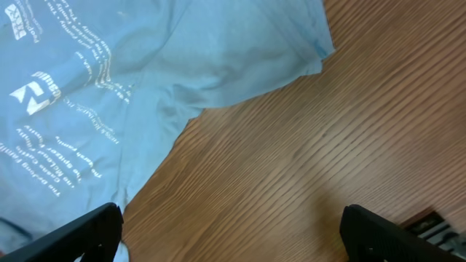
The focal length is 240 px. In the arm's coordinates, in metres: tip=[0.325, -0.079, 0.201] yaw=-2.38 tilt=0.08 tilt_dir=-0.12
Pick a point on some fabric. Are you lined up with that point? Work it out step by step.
Fabric: pixel (117, 66)
Where the gripper would land: (240, 97)
Error right in the image ≈ -0.151 m
Error up in the image ≈ 0.035 m
Image right, in the arm's axes = (cos(yaw), sin(yaw)) = (cos(-2.38), sin(-2.38)) = (-0.724, -0.690)
Image up, in the arm's axes = (-sin(yaw), cos(yaw)) = (0.690, -0.724)
Move = error right × image right + error up × image up = -0.151 × (-0.724, -0.690) + 0.035 × (0.690, -0.724) = (0.133, 0.079) m
New position = tip + move = (0.325, -0.079) + (0.133, 0.079) = (0.458, 0.000) m
Length of the move = √(0.133² + 0.079²) = 0.155 m
Lined up (within 0.02 m)? 0.155 ≥ 0.02, so no
